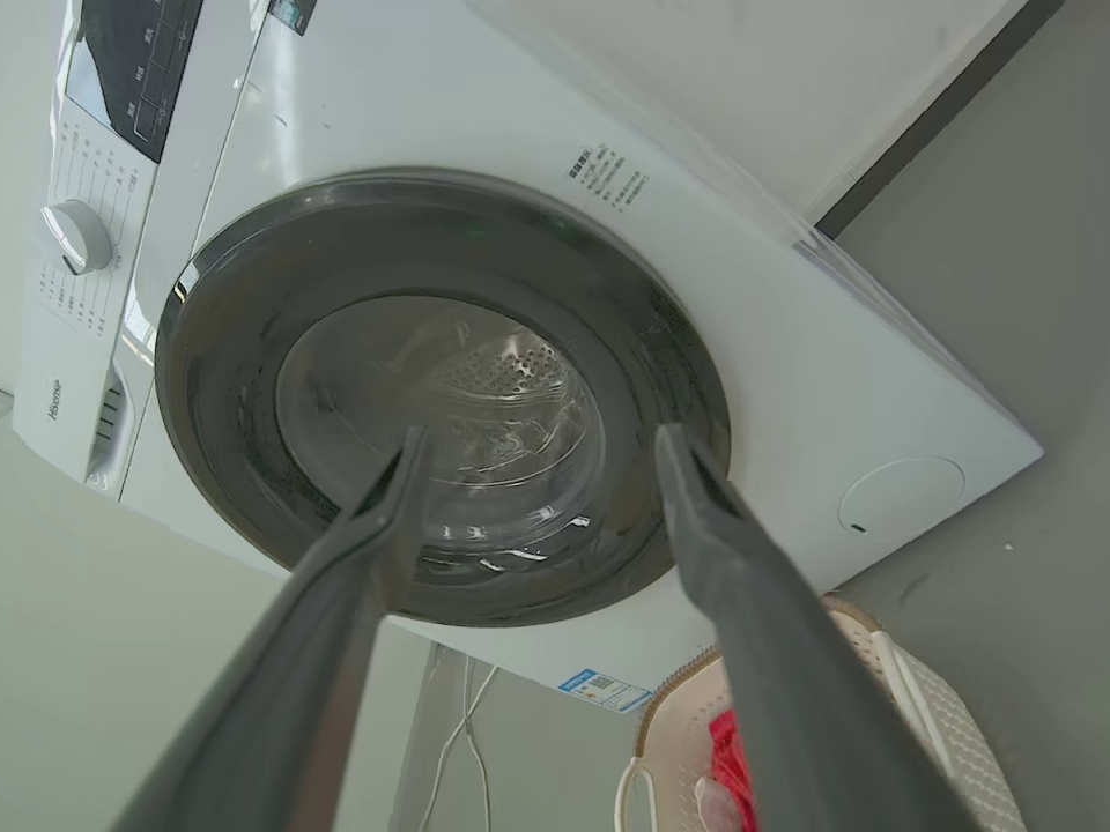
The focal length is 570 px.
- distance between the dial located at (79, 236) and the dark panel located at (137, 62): 14 centimetres
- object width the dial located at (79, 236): 5 centimetres
